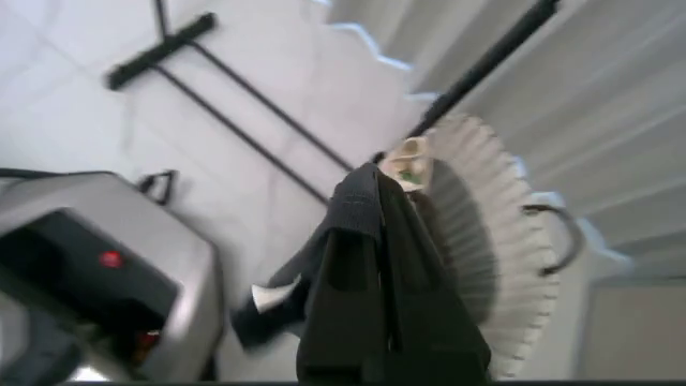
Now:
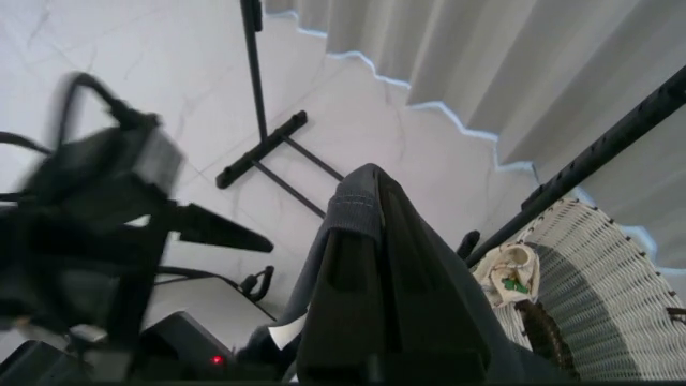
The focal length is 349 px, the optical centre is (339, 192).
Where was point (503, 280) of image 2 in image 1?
[399, 172]
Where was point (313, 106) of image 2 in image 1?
[224, 9]
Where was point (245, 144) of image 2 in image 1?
[140, 41]
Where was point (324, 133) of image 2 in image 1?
[236, 41]
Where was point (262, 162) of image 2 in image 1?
[162, 65]
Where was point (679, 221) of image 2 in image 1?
[544, 151]
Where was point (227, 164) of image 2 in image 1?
[118, 62]
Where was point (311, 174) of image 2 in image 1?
[220, 84]
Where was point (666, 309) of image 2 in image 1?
[523, 206]
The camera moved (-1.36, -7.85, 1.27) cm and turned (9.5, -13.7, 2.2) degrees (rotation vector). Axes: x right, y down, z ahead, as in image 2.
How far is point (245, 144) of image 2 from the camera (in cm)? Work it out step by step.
In image 1: (140, 41)
Lens distortion: small
Corrected for the turn = (140, 41) rotated by (-9.5, 13.7, -2.2) degrees = (242, 122)
Shift in y = 122 − 144 = -22 px
Pixels from centre = 122 − 192 = -70 px
Depth = (focal length × move down − pixels from centre × move ahead) ÷ shift = (349 × (-7.85) − (-70) × 1.27) ÷ (-22) = (-2739.65 − (-88.9)) ÷ (-22) = -2650.75 ÷ (-22) = 120.5 cm
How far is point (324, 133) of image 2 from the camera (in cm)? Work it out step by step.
In image 1: (236, 41)
Lens distortion: small
Corrected for the turn = (236, 41) rotated by (-9.5, 13.7, -2.2) degrees = (321, 112)
Shift in y = 112 − 133 = -21 px
Pixels from centre = 112 − 192 = -80 px
Depth = (focal length × move down − pixels from centre × move ahead) ÷ shift = (349 × (-7.85) − (-80) × 1.27) ÷ (-21) = (-2739.65 − (-101.6)) ÷ (-21) = -2638.05 ÷ (-21) = 125.6 cm
